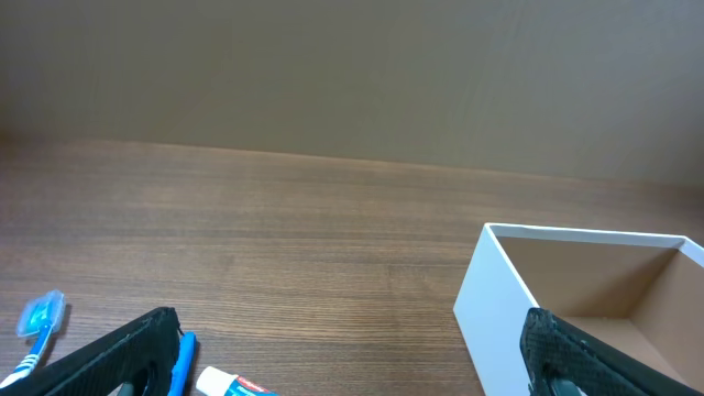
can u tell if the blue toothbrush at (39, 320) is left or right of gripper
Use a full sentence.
To center on the blue toothbrush at (39, 320), the arm must translate left.
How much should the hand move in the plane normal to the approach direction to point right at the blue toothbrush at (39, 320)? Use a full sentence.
The alignment correction needed for the blue toothbrush at (39, 320) in the gripper's own frame is 236 mm to the left and 128 mm down.
